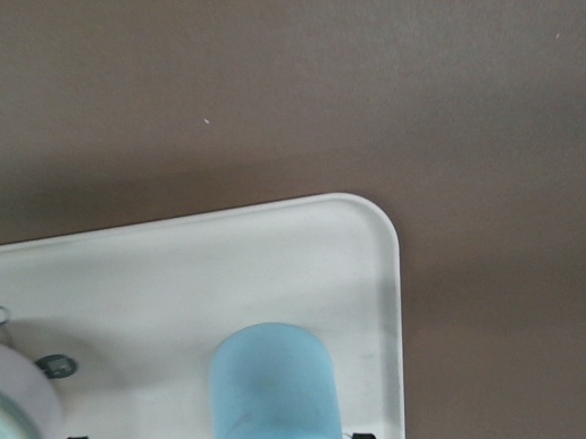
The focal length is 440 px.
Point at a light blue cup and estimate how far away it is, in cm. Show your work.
Location: (276, 419)
Edges: (215, 433), (339, 418)
Apparent size = sqrt((339 - 215)^2 + (433 - 418)^2) = 125 px
Real size ≈ 5.8 cm
Distance = focal length * real size / apparent size = 440 * 5.8 / 125 = 20.4 cm
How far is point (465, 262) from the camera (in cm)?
24.5
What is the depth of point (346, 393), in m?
0.270
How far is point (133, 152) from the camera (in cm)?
21.8
